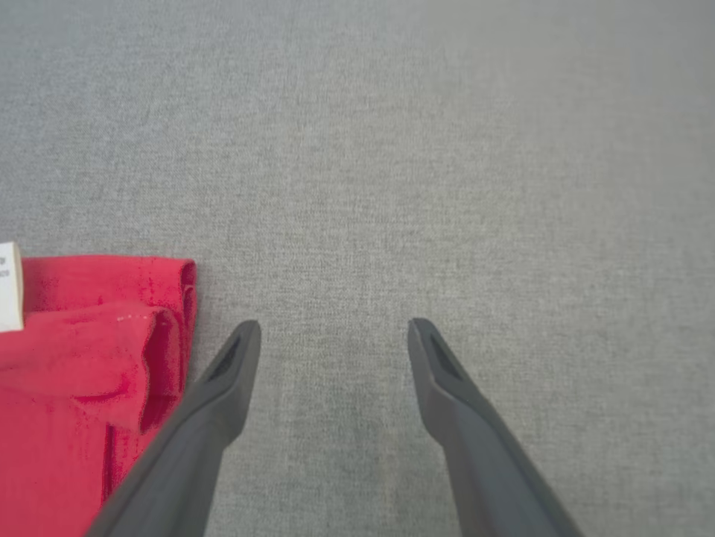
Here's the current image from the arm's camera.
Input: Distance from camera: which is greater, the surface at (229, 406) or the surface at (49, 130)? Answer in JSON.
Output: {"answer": "surface at (49, 130)"}
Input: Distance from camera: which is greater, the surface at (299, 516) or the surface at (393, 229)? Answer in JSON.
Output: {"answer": "surface at (393, 229)"}
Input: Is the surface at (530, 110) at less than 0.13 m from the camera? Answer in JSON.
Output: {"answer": false}
